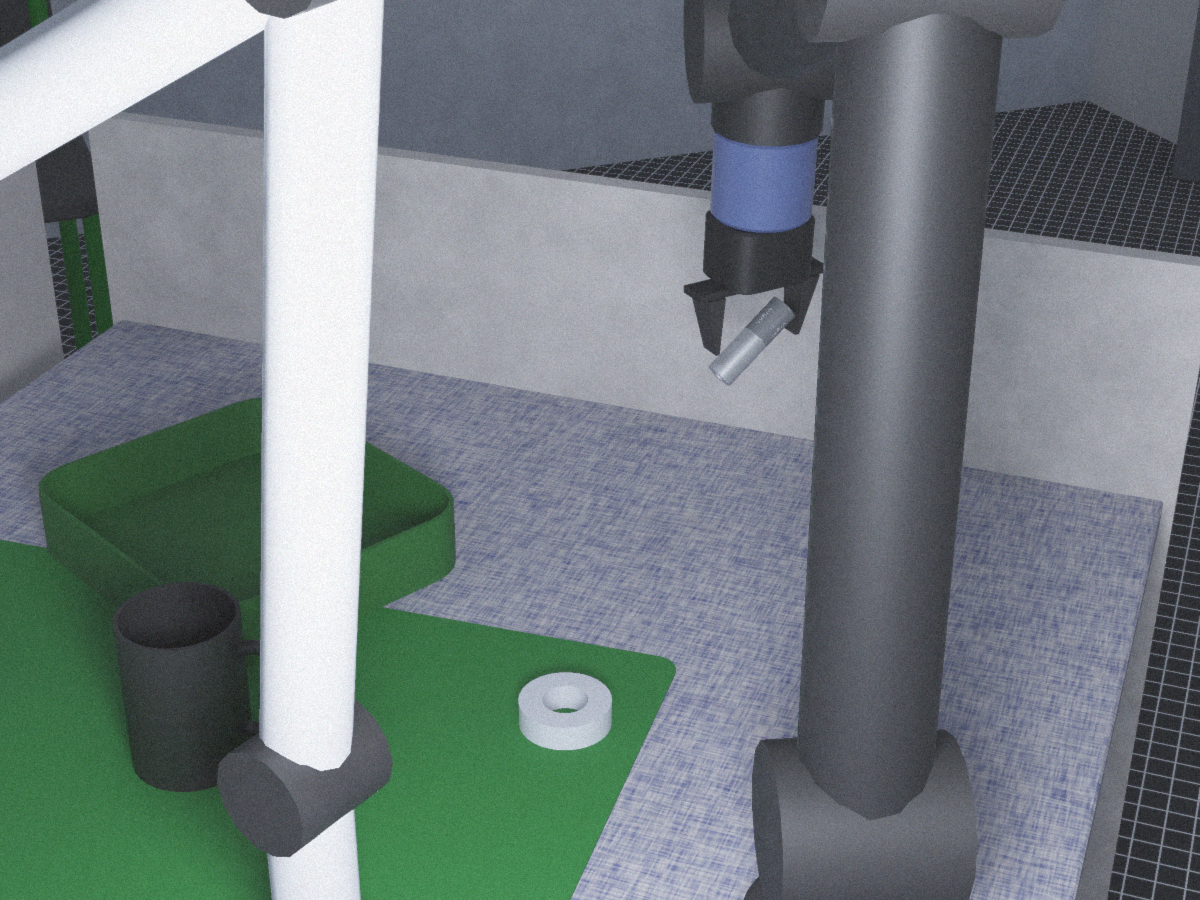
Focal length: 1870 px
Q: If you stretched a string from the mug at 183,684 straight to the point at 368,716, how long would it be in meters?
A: 0.24 metres
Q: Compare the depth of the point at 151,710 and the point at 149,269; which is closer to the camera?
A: the point at 151,710
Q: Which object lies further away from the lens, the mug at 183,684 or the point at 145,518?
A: the point at 145,518
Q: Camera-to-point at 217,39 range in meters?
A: 0.78 metres
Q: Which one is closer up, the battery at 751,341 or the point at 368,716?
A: the point at 368,716
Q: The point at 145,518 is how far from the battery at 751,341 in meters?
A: 0.54 metres
